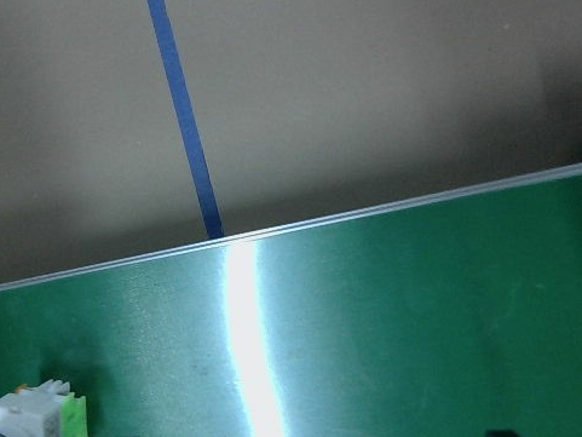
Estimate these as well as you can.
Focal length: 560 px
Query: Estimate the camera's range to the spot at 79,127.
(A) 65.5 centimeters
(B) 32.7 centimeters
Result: (B)
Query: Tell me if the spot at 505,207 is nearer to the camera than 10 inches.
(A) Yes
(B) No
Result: (A)
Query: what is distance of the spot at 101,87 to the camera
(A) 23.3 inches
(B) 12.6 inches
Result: (B)
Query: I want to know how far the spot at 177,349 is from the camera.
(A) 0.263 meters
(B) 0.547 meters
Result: (A)
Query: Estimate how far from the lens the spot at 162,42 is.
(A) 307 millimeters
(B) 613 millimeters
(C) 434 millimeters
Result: (A)
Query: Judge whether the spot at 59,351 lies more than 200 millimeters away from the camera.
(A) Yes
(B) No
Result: (A)
